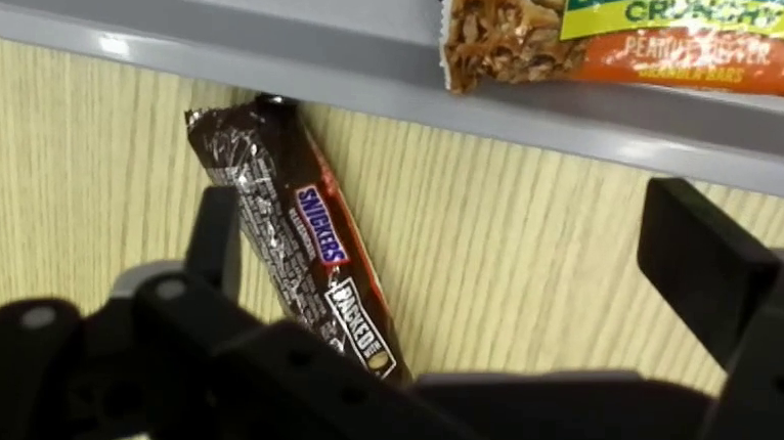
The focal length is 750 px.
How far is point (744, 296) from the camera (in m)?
0.121
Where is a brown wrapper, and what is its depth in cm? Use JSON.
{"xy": [250, 139], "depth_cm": 22.8}
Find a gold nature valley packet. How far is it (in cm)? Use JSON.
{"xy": [773, 14], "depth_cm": 18.5}
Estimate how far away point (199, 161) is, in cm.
26.3
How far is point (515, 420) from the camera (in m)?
0.087
